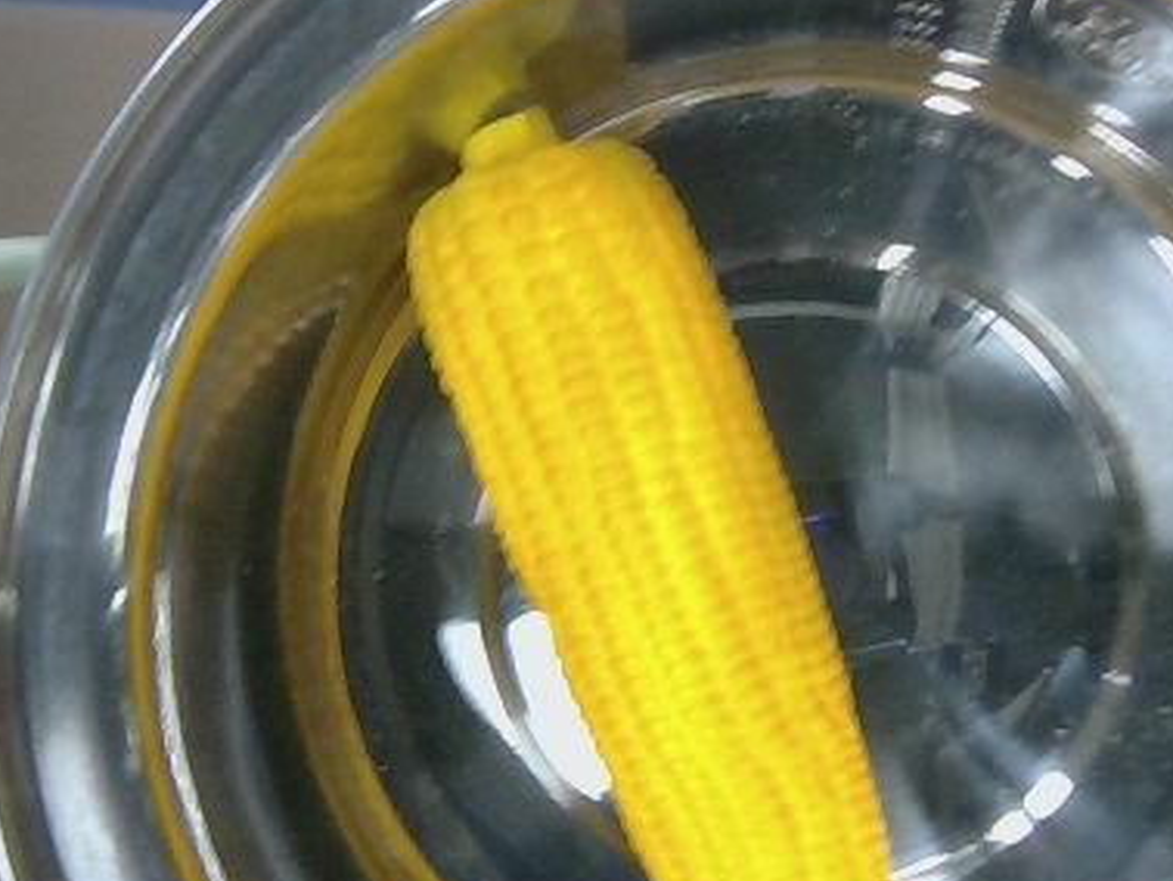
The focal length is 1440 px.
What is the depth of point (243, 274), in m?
0.215
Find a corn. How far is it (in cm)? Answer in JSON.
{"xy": [594, 376], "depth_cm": 23.3}
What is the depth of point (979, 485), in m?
0.302
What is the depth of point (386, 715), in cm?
28.4
